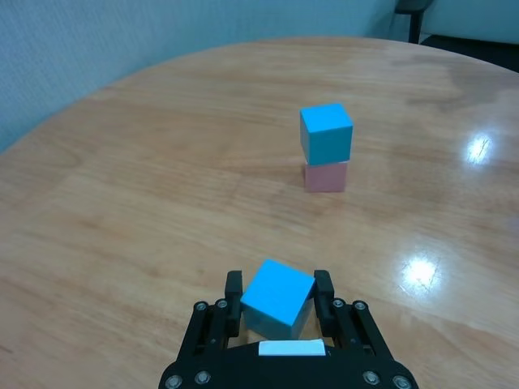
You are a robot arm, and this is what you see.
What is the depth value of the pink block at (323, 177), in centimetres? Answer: 24.1 cm
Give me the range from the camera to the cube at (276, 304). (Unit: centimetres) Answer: 15.9 cm
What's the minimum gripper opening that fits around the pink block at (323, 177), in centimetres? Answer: 3.0 cm
